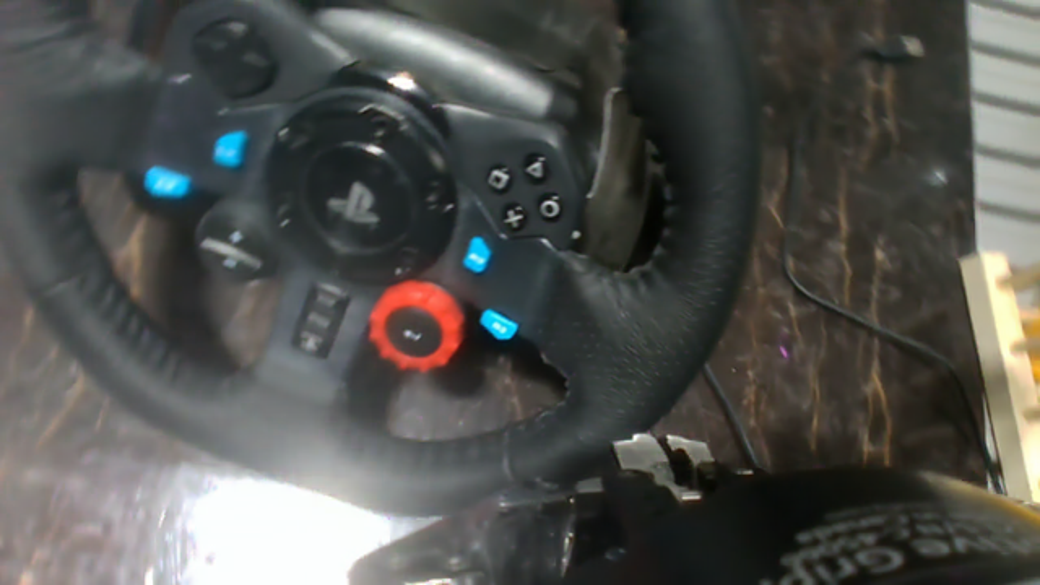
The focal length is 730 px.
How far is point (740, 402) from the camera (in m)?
0.43
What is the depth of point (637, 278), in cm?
25.9
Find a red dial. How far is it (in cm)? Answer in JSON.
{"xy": [416, 319], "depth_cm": 27.5}
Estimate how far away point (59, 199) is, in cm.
26.8
